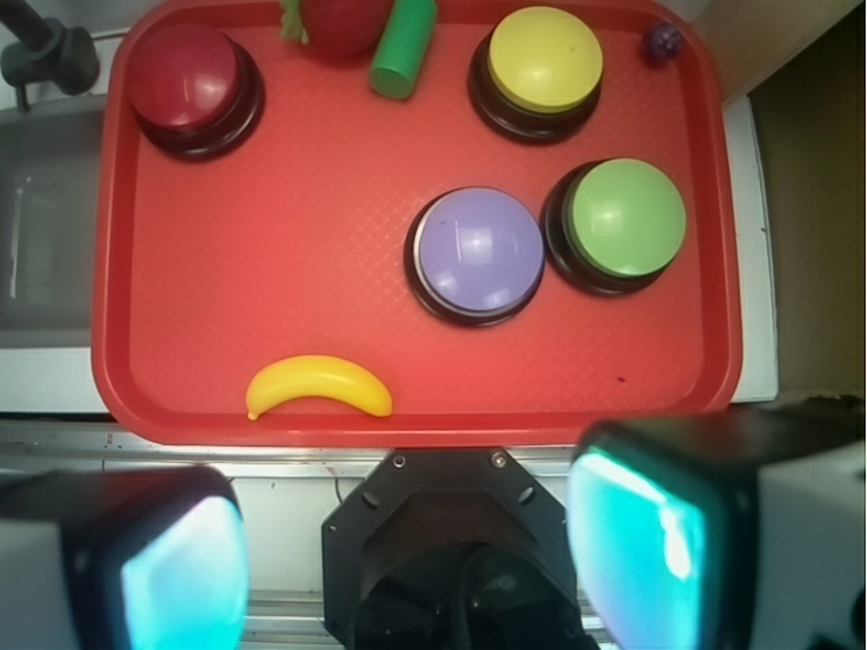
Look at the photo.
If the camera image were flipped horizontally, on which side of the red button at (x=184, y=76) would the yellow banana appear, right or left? left
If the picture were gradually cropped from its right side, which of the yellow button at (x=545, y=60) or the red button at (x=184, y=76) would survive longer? the red button
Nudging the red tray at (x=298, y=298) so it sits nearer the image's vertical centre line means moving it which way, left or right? right
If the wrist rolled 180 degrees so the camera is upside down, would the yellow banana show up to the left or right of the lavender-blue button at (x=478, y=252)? right
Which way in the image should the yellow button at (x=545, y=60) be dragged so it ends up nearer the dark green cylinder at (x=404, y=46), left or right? left
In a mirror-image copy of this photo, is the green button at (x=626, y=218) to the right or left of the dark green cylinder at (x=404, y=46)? left
